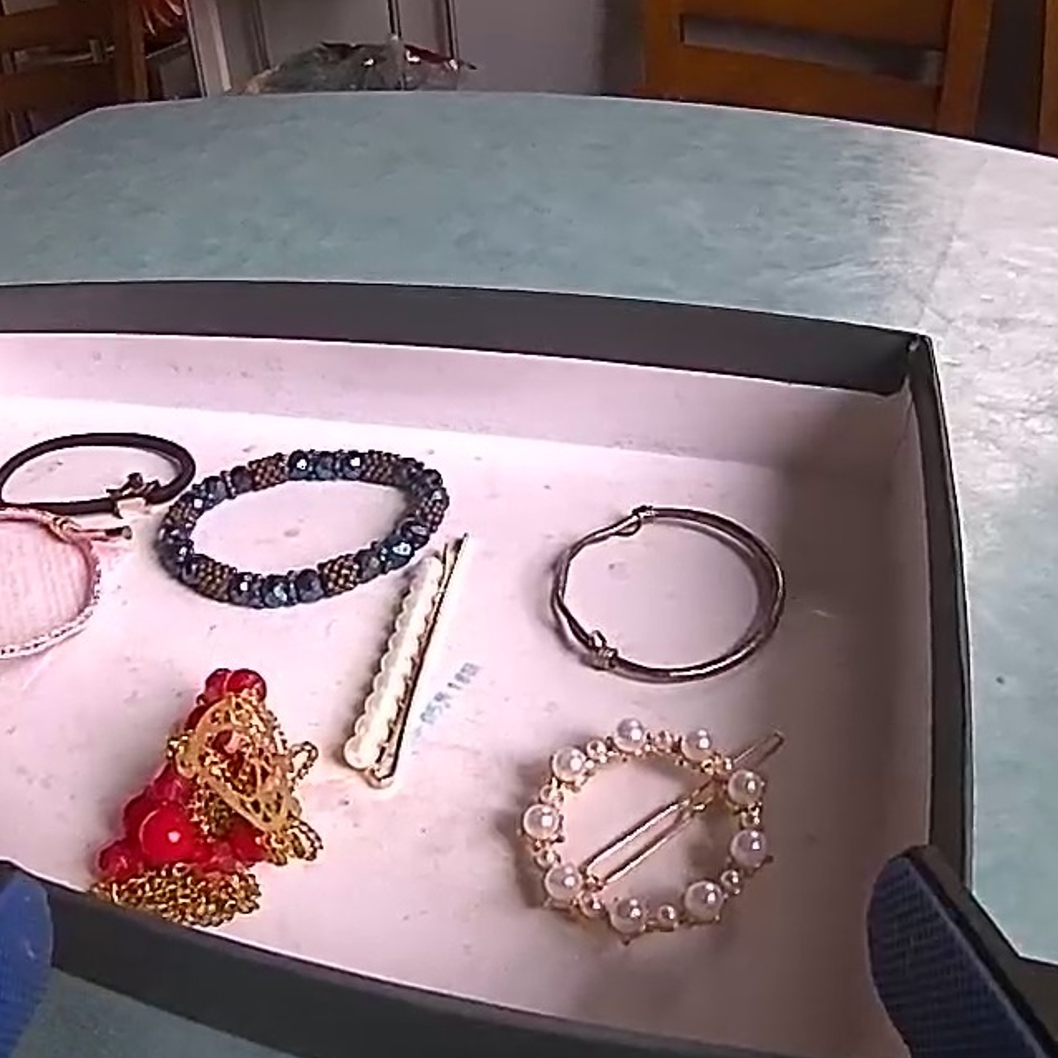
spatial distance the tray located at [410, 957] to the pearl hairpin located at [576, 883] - 1.1 in
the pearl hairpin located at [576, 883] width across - 1.6 in
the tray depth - 6.1 in
